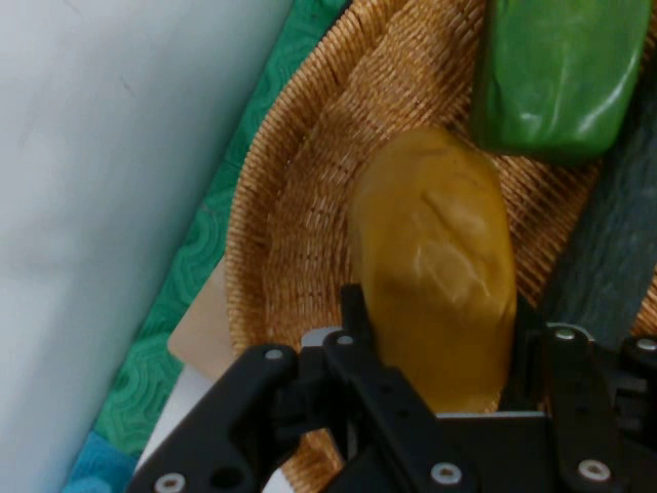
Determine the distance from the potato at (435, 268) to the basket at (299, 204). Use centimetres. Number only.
15.0
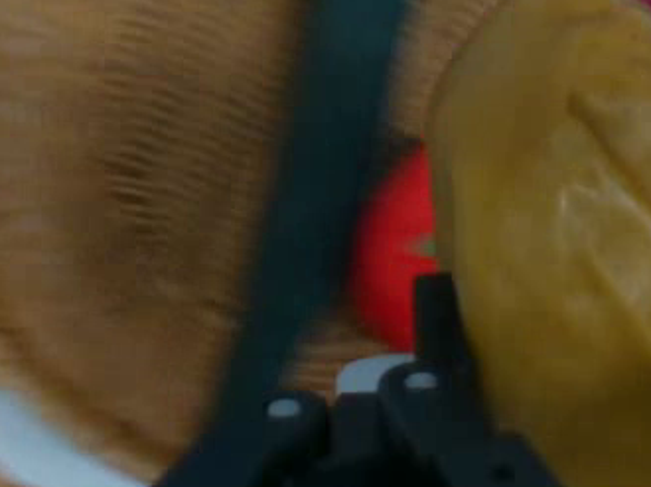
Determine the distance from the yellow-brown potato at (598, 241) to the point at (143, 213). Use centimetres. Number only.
30.7
